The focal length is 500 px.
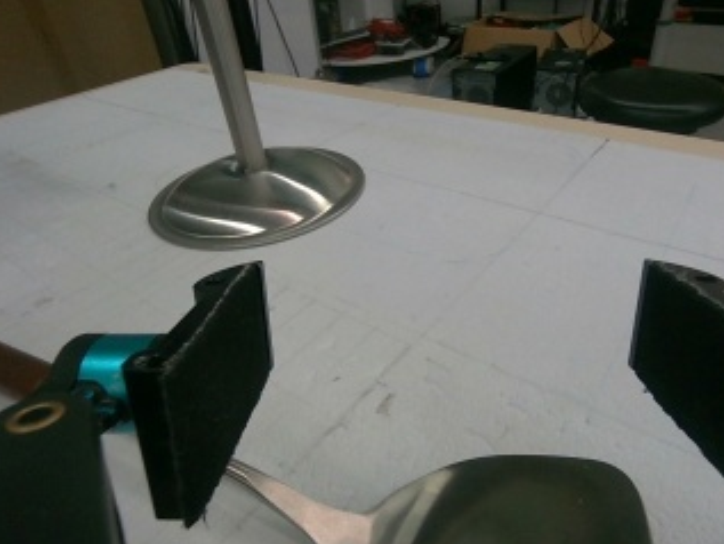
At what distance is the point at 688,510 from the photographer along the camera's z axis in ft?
0.463

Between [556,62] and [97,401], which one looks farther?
[556,62]

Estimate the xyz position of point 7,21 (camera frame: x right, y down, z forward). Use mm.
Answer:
(-1076, -765, 1593)

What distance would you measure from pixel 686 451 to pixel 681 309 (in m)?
0.110

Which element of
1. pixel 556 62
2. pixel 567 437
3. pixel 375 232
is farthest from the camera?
pixel 556 62

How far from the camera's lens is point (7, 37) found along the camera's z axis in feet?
5.274

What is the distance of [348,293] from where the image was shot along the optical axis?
249 millimetres

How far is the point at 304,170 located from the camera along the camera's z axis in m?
0.345

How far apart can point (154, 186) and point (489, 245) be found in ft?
0.851

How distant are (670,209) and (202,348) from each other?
11.36 inches

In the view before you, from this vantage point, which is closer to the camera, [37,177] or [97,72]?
[37,177]

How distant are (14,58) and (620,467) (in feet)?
6.654

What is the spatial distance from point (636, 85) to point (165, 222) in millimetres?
1117

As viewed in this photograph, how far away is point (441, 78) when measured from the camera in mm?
2784

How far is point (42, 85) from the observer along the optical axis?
1.711m

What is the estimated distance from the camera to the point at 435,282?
247 millimetres

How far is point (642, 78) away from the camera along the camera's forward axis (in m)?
1.096

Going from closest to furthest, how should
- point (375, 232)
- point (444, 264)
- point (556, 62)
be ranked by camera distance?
point (444, 264)
point (375, 232)
point (556, 62)

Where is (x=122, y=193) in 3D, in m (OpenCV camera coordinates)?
(-0.177, -0.059, 0.381)

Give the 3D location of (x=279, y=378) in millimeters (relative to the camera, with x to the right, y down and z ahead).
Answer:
(-33, 44, 208)

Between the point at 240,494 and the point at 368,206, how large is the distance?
7.75 inches

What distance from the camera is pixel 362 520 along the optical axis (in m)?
0.154

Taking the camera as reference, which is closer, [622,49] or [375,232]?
[375,232]
